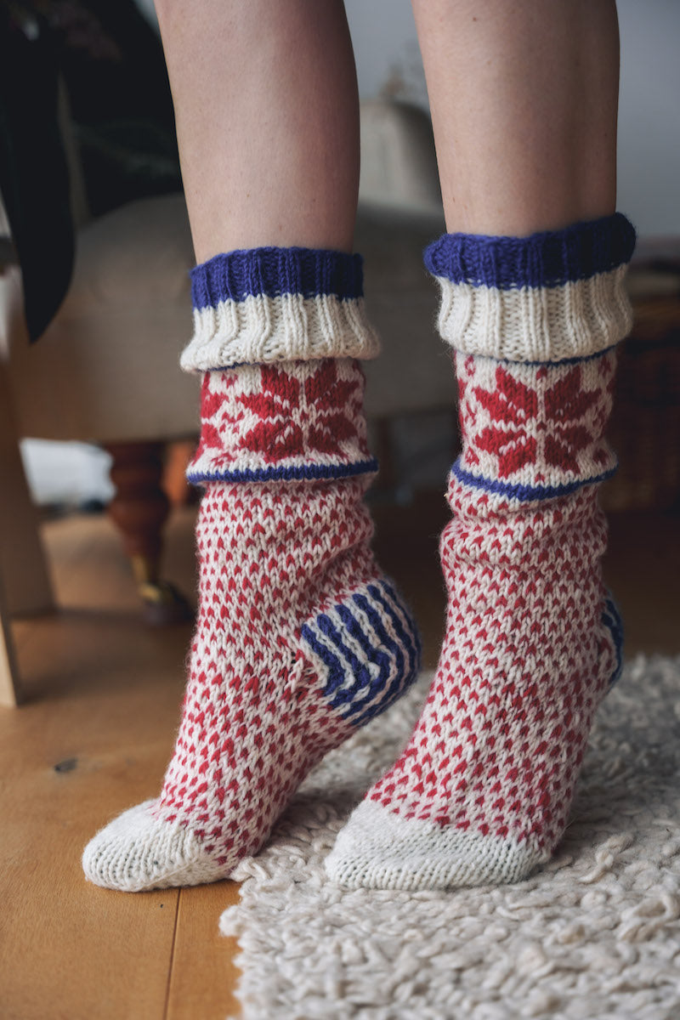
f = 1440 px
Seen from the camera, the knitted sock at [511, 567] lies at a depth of 0.781 m.
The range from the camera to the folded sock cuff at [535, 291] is 0.736 m.
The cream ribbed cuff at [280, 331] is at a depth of 0.778 m.
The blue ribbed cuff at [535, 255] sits 0.735 m from the camera.
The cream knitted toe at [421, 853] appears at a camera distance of 0.765 m.
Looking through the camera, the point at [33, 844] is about 0.858 m away.
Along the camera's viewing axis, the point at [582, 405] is 0.764 m out.
